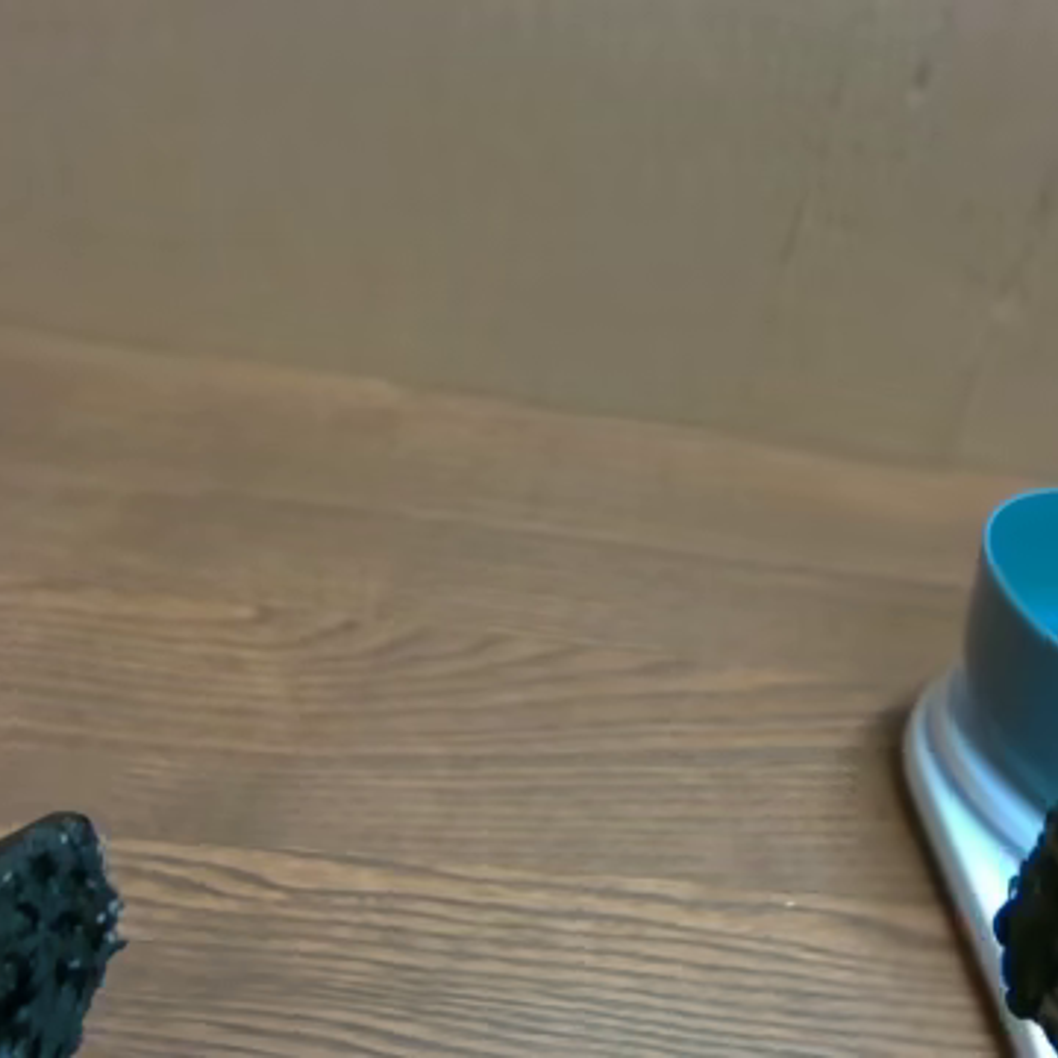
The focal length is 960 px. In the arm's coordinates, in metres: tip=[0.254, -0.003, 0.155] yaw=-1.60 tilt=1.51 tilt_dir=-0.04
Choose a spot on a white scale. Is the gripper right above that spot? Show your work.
White scale: pixel (983, 821)
Going straight down, the gripper lands: below the image
Error right in the image ≈ 0.162 m
Error up in the image ≈ 0.162 m
Image right, in the arm's axes = (cos(yaw), sin(yaw)) = (cos(-1.60), sin(-1.60)) = (-0.029, -1.000)
Image up, in the arm's axes = (-sin(yaw), cos(yaw)) = (1.000, -0.029)
Move = error right × image right + error up × image up = 0.162 × (-0.029, -1.000) + 0.162 × (1.000, -0.029) = (0.157, -0.167) m
New position = tip + move = (0.254, -0.003) + (0.157, -0.167) = (0.411, -0.170) m
Length of the move = √(0.157² + (-0.167)²) = 0.229 m
Lined up (within 0.02 m)? 0.229 ≥ 0.02, so no
